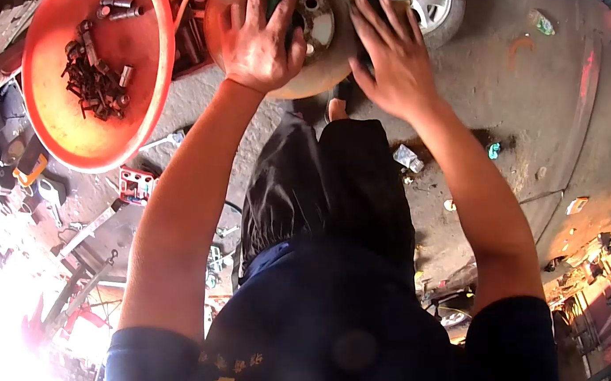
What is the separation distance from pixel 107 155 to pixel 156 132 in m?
1.064

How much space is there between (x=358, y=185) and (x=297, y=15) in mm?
409

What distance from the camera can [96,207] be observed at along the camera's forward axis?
1.622m

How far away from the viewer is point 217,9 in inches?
12.05

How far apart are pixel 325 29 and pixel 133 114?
0.366 meters

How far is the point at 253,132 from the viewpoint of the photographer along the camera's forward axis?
130.4cm

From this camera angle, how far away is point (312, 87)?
0.420 metres

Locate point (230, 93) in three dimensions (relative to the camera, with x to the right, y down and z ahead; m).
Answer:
(-0.102, -0.134, 0.344)

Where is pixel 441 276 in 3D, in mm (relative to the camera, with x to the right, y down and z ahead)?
(1253, 773, 2182)

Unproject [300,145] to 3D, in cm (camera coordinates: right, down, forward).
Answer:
(-1.6, -13.0, 77.9)

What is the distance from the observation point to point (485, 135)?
1.284 meters

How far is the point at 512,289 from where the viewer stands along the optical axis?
244 mm

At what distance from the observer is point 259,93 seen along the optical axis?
36.8cm

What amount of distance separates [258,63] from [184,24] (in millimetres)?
217

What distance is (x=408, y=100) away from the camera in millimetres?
336

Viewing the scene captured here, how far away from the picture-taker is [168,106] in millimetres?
1195
